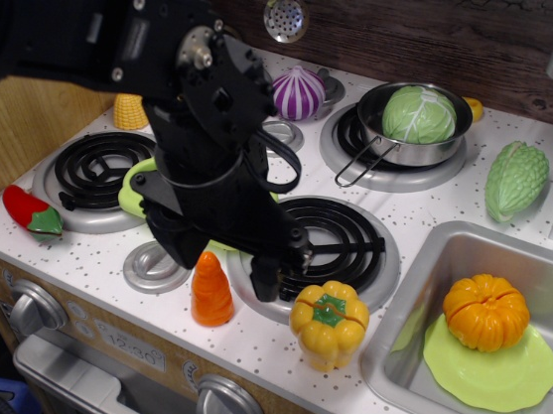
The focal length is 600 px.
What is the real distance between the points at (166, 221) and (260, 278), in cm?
5.9
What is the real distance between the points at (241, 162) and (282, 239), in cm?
4.2
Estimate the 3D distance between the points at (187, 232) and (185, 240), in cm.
0.5
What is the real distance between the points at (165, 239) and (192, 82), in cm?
14.3
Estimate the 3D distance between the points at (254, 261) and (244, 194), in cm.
3.5
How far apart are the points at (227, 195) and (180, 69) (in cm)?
8.8
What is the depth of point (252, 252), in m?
0.315
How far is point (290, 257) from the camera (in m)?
0.304
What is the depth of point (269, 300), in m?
0.337
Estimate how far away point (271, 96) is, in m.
0.250
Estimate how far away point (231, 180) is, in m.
0.275
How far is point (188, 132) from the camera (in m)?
0.231
